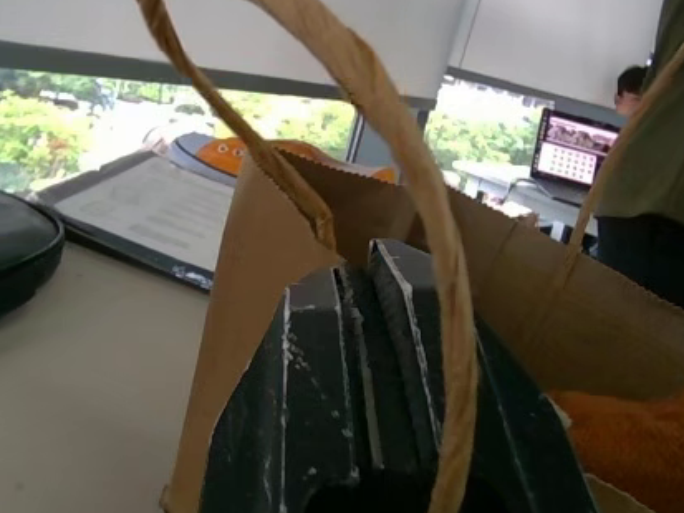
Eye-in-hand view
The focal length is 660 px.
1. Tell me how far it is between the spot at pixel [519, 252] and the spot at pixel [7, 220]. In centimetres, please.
34.1
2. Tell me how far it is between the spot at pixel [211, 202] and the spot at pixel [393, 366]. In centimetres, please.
52.9
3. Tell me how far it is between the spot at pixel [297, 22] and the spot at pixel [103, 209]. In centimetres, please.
49.6
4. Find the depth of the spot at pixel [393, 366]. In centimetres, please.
6.9
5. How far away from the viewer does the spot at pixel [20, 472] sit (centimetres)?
26.5
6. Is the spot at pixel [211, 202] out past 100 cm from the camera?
no
